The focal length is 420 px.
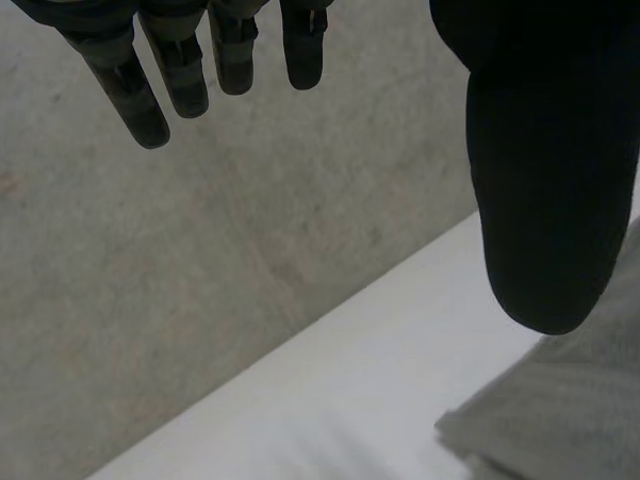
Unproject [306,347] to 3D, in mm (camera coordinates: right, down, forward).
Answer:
(-21, 165, 636)

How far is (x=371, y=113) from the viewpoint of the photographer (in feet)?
2.518

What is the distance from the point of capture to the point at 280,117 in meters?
0.703

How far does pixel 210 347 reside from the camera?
0.655 metres

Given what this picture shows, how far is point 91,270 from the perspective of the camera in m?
0.595

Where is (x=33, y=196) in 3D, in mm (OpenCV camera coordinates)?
(-394, -60, 570)

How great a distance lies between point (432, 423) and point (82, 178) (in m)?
0.554

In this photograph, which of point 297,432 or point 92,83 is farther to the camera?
point 92,83

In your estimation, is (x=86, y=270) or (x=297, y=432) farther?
(x=86, y=270)

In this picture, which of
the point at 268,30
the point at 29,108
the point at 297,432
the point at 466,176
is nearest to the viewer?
the point at 297,432

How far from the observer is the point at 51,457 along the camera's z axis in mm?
572

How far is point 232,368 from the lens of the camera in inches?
26.21

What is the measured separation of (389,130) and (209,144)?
1.084 ft

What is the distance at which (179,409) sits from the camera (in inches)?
24.96

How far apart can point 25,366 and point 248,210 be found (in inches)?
15.04

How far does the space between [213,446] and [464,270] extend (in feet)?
1.400

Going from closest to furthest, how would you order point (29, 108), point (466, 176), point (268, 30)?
point (29, 108) < point (268, 30) < point (466, 176)

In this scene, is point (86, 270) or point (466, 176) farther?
point (466, 176)

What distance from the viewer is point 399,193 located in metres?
0.788

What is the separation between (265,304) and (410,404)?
0.337 metres

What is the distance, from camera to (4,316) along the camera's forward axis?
55.6cm

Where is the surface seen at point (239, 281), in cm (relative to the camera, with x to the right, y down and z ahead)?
(-13.0, 6.7, 67.3)

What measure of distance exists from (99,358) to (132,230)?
0.191 metres
